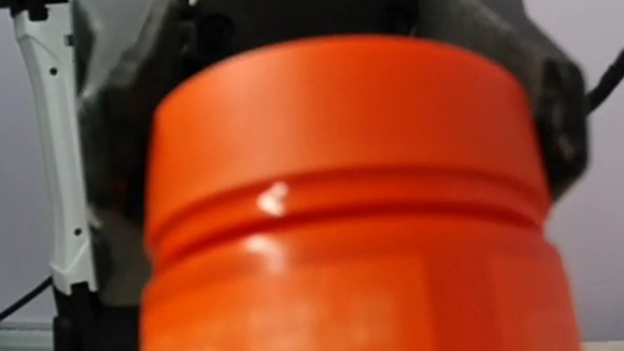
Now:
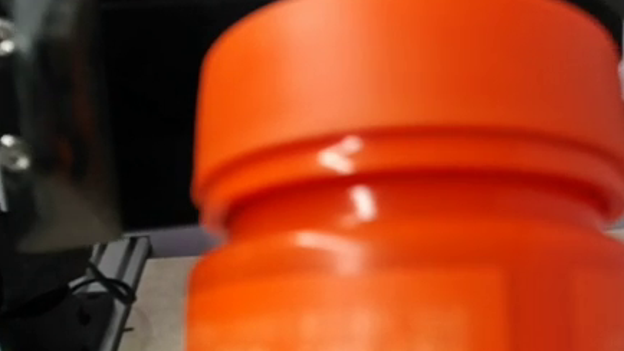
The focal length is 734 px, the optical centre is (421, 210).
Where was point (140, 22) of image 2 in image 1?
hidden
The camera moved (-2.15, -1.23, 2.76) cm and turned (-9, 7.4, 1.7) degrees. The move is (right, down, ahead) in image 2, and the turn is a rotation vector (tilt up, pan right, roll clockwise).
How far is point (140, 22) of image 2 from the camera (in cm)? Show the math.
Same point in image 1: hidden, so can't triangulate
Depth ≈ 13.2 cm
